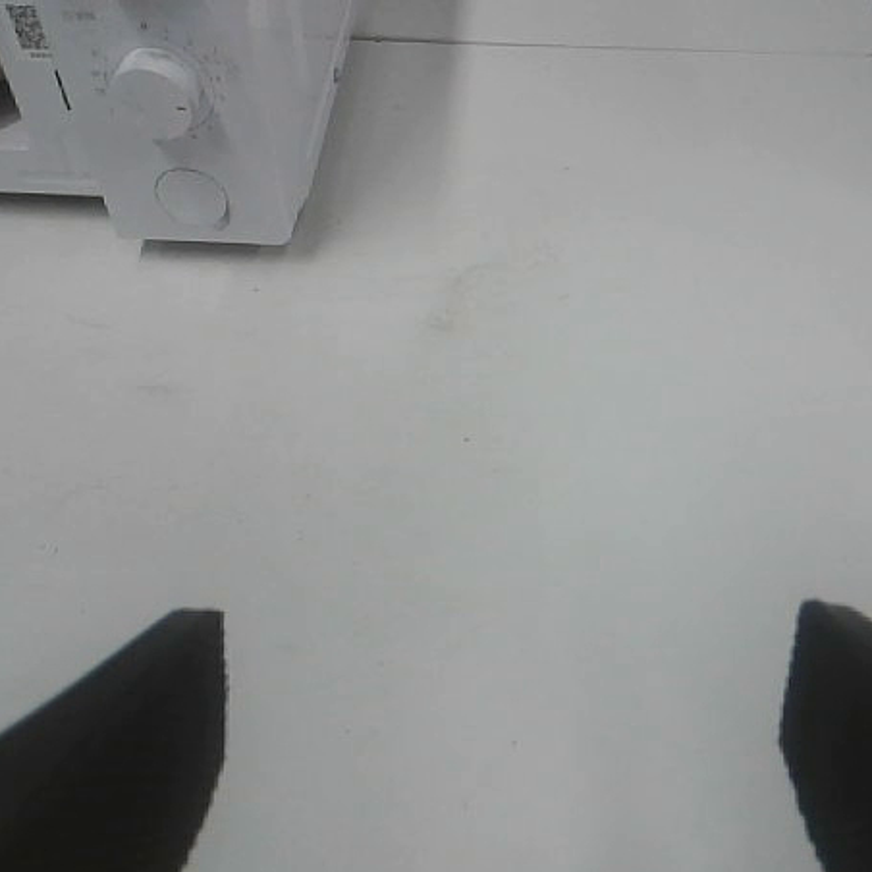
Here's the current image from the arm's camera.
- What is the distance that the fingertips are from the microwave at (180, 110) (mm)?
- 385 millimeters, roughly.
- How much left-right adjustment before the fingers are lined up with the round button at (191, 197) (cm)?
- For the round button at (191, 197): 15 centimeters left.
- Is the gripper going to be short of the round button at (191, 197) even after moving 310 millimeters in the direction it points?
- Yes.
